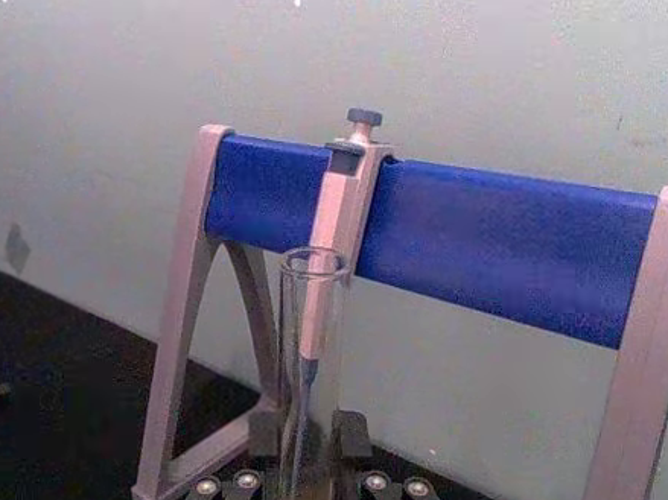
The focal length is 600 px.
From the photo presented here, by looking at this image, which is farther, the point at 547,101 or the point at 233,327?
the point at 233,327

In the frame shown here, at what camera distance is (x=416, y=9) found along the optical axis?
41.4 cm

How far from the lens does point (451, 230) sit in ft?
1.015

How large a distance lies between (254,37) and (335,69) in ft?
0.277

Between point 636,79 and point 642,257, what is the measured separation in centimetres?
14.3

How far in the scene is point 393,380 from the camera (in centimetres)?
50.1

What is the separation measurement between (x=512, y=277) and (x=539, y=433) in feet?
0.656

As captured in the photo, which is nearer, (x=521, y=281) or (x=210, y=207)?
(x=521, y=281)

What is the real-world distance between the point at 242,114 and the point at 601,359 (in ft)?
1.108

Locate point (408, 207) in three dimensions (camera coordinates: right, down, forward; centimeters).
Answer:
(3.9, -2.3, 32.1)

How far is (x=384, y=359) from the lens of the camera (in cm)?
50.0

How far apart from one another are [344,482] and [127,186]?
1.837 feet

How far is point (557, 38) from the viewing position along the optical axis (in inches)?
14.63

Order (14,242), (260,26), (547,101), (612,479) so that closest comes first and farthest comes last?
(612,479) → (547,101) → (260,26) → (14,242)

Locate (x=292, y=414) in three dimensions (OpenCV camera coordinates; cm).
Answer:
(-1.0, 3.7, 13.6)

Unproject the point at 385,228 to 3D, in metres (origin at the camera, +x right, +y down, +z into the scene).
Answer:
(0.027, -0.012, 0.327)

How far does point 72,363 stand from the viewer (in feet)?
2.003

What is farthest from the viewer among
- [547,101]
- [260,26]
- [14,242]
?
[14,242]

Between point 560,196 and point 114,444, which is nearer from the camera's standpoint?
point 560,196

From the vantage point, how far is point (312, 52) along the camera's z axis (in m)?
0.467

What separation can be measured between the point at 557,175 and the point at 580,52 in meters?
0.075

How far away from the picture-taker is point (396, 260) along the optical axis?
32.5 cm

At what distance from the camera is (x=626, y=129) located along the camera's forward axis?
0.365 meters
